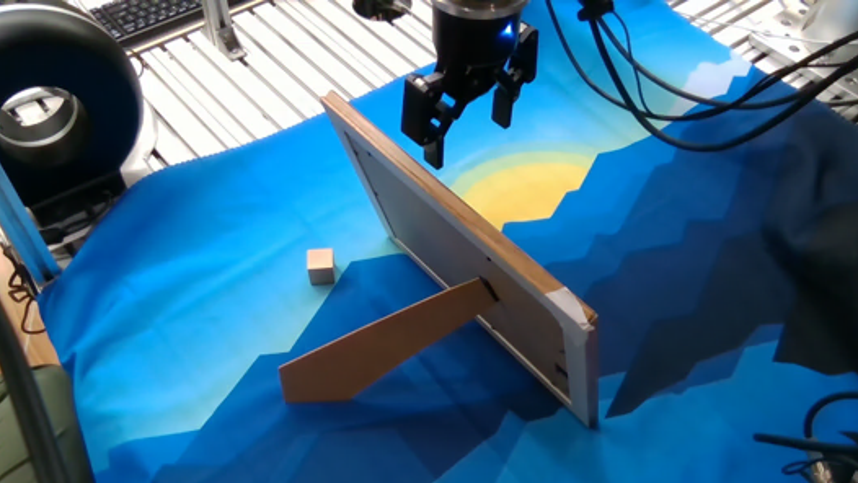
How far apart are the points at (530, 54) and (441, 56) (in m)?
0.10
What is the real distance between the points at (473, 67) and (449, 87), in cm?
2.8
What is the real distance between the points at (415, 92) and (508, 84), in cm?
10.3
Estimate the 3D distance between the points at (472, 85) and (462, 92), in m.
0.01
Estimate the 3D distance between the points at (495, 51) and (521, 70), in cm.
10.9
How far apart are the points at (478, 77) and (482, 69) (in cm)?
1.4
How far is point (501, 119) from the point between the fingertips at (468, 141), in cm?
4.3
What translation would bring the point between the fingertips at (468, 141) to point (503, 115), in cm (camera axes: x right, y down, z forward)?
3.4, -2.7, 0.7
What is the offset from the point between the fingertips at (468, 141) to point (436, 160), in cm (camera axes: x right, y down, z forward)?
-3.2, 2.5, -3.0
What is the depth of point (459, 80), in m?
0.66
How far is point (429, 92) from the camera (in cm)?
63.9
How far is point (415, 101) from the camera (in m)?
0.65
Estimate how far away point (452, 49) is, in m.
0.63
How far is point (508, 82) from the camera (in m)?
0.70
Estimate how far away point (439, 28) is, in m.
0.63
